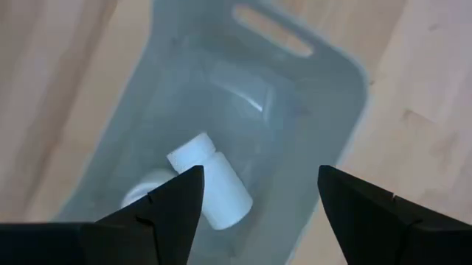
What is the white bottle at (226, 197)'s position relative to the fingertips, in the tool frame? Answer: 18 millimetres to the left / 52 millimetres down / 55 millimetres forward
